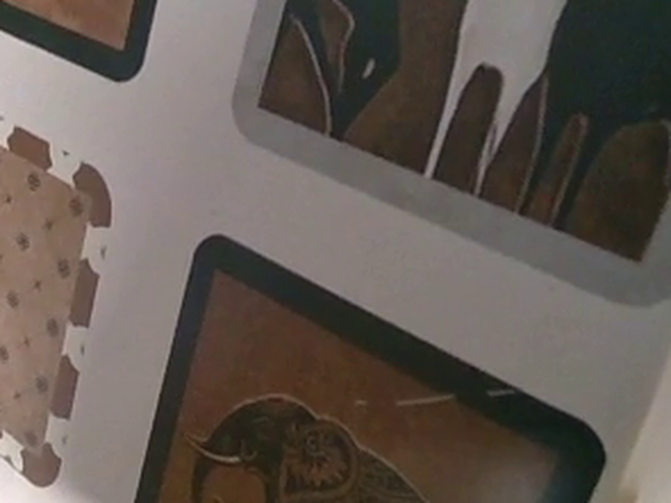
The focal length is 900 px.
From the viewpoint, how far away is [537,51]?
69mm

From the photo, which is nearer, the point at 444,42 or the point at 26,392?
the point at 444,42

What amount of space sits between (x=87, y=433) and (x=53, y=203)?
2.6 centimetres

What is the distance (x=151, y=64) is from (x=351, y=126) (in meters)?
0.02

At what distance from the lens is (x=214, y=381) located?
8.8cm

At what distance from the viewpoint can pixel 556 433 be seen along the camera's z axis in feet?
0.24

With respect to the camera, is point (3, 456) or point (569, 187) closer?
point (569, 187)

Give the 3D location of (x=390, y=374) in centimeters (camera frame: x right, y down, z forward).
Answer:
(0.4, 1.0, 7.8)

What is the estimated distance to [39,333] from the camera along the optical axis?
10.0cm

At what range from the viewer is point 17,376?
10.4cm

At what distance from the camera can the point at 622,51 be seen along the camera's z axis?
66 mm

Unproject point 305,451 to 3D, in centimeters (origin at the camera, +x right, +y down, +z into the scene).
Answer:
(-0.3, 1.8, 8.4)

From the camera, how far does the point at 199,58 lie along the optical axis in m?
0.08

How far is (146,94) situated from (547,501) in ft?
0.17

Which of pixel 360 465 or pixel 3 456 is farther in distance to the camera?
pixel 3 456

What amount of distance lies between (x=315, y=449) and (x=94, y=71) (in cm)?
4.4

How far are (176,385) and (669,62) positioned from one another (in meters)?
0.05

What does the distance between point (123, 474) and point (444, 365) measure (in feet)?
0.13

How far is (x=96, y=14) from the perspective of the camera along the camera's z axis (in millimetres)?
89

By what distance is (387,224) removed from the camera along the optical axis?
0.08m

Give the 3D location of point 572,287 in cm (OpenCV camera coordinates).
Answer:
(1.8, 0.3, 7.0)
